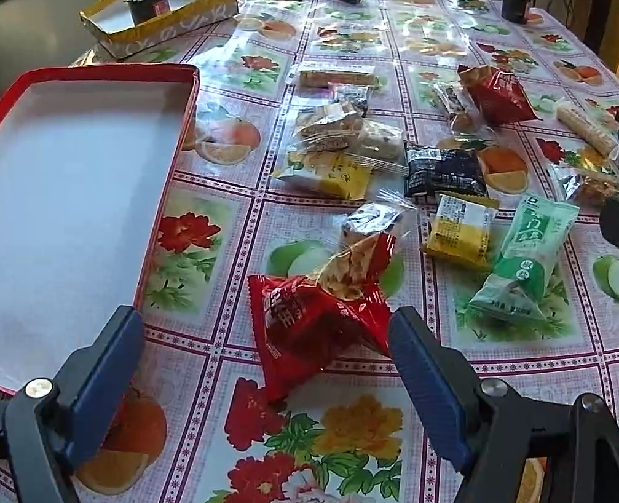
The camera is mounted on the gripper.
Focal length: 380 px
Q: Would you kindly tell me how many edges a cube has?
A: A cube has twelve edges.
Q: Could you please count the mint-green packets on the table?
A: There is one mint-green packet on the table.
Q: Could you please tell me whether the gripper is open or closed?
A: It is open
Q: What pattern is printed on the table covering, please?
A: Flowers and fruit
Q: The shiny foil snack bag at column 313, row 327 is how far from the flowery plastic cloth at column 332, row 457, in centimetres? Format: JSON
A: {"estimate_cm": 6.7}
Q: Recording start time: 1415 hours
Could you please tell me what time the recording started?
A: 1415 hours
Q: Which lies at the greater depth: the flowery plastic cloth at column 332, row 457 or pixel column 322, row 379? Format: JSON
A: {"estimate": "pixel column 322, row 379"}
